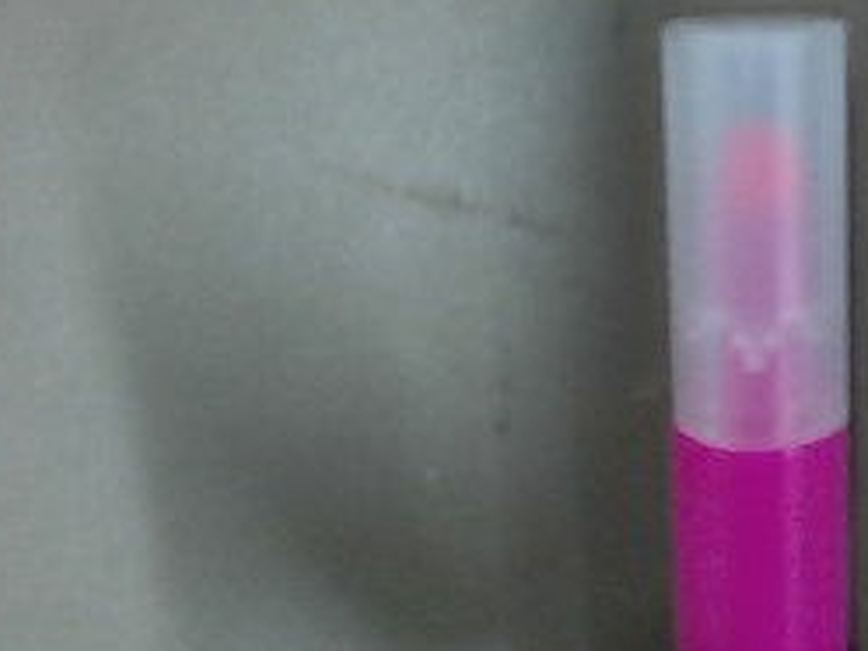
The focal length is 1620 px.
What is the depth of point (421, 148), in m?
0.153
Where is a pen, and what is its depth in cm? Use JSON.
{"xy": [750, 82], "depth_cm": 14.0}
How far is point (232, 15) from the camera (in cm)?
15.1
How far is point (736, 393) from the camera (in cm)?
14.3
